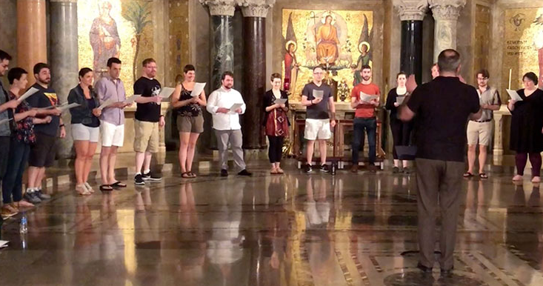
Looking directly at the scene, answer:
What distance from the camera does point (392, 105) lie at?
36.0 feet

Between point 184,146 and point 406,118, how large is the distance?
5.66m

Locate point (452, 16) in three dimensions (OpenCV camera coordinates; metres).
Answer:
(3.61, -2.51, 14.82)

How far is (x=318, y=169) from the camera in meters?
11.9

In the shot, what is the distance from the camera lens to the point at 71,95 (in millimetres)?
8950

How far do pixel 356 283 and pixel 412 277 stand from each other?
17.7 inches

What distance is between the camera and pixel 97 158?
1327 cm

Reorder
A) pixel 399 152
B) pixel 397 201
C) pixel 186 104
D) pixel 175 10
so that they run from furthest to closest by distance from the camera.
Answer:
pixel 175 10
pixel 186 104
pixel 397 201
pixel 399 152

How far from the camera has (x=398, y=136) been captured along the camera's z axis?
10890mm

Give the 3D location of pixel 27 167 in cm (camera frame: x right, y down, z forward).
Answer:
(-280, 28, 890)

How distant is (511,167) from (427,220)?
289 inches

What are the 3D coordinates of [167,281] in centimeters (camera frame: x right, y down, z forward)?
(-73, 97, 536)

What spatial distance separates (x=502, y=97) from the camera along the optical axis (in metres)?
16.0

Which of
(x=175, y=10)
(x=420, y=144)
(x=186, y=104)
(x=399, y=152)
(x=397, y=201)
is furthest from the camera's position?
(x=175, y=10)

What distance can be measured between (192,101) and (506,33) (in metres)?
8.23

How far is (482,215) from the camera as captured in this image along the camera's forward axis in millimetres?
7998

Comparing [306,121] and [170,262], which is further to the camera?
[306,121]

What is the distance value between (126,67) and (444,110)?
1042 centimetres

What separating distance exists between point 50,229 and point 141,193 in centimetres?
236

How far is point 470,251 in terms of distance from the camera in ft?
20.7

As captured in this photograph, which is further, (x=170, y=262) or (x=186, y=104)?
(x=186, y=104)

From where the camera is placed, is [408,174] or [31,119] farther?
[408,174]

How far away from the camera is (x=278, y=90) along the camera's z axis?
11662 millimetres
